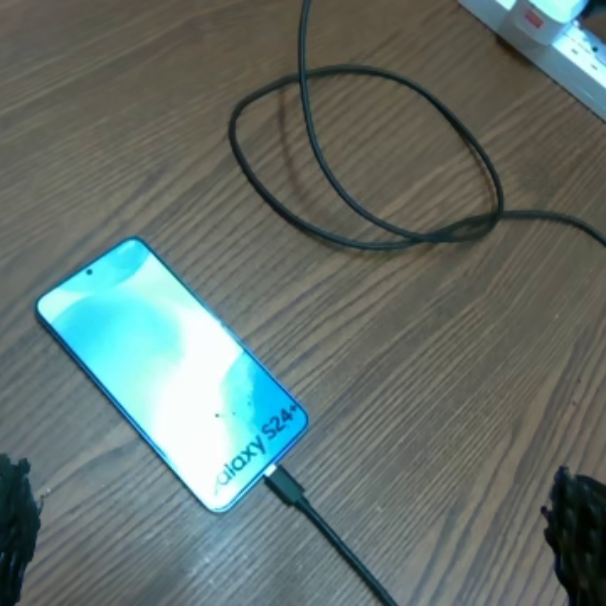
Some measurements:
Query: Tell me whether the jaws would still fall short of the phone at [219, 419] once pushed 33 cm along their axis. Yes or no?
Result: no
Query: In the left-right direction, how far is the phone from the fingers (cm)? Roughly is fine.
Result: left 4 cm
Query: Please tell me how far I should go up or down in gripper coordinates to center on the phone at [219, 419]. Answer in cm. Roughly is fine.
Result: down 12 cm
